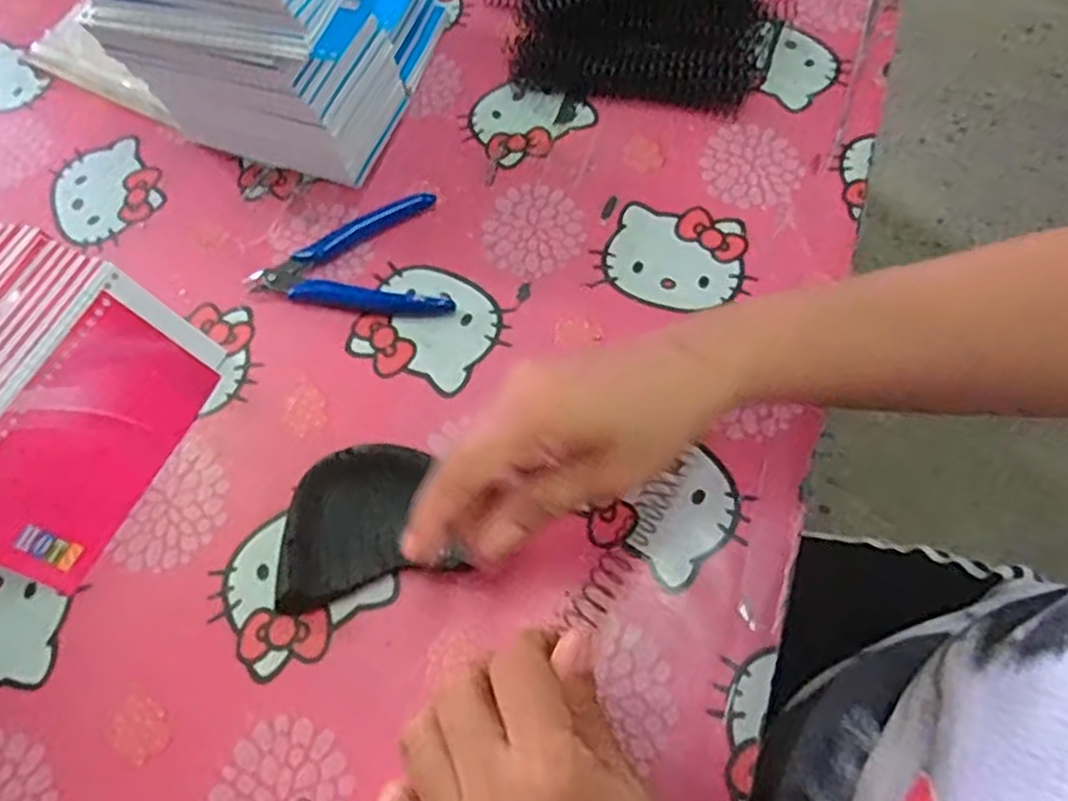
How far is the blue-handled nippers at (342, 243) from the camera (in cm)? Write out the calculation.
Endpoints: (251, 276), (455, 311)
Actual size ≈ 12.6 cm
Size in the image = √((455 - 251)² + (311 - 276)²) = 207 px
Focal length ≈ 760 px
Distance from the camera = focal length · actual size / size in the image = 760 · 12.6 / 207 = 46.3 cm
